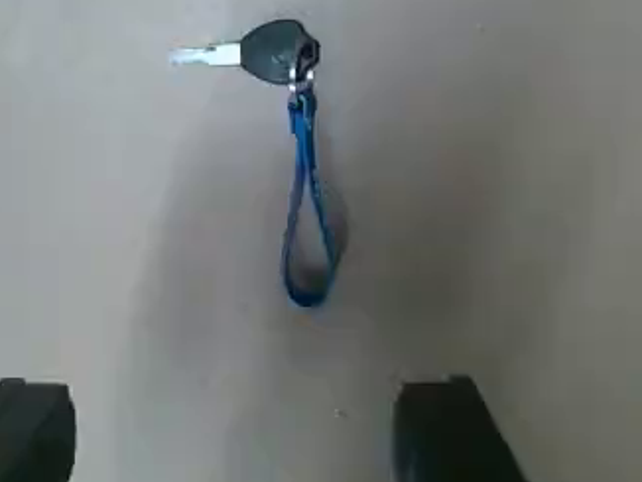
For this image, is pixel 308,225 less than 500 millimeters away from the camera? yes
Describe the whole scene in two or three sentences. A key with a dark head and a blue looped strap lies on a plain, pale greyish surface. Soft shadows fall across the middle of the surface. Two dark gripper fingers show at the bottom edge of the view.
I'm wondering how far pixel 449,6 is from the key at pixel 280,52. Measure in mm. Roughly is fine. 76 millimeters
Tell me the distance from the viewpoint to pixel 314,26. Measure in mm. Roughly is fine. 324 millimeters
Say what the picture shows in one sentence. The picture shows a key on a blue strap lying on a plain, light surface, with the dark tips of a gripper at the bottom.
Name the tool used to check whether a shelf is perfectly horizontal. A spirit level
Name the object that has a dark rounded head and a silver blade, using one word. Key
How far back from the lens is the key at pixel 280,52? Measure in mm. Roughly is fine. 324 millimeters
